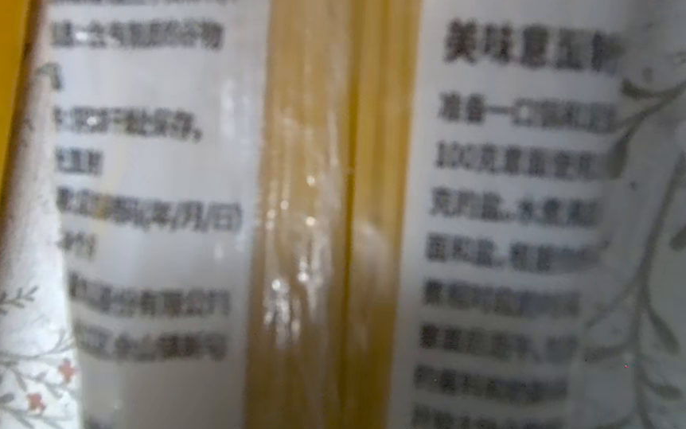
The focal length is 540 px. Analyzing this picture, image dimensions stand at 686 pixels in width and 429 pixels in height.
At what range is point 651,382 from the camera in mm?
94

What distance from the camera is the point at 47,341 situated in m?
0.11

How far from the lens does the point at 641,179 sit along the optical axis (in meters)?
0.09

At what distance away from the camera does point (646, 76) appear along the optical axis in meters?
0.08

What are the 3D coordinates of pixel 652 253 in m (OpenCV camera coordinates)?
(0.051, 0.006, 0.089)

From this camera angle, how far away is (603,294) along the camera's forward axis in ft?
0.30

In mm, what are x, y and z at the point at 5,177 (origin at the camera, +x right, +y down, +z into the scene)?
(-65, -7, 103)

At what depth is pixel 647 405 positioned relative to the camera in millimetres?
95

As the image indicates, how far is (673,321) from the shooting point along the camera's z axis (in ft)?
0.30

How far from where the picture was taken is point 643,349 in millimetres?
93

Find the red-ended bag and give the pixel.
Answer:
(323, 182)
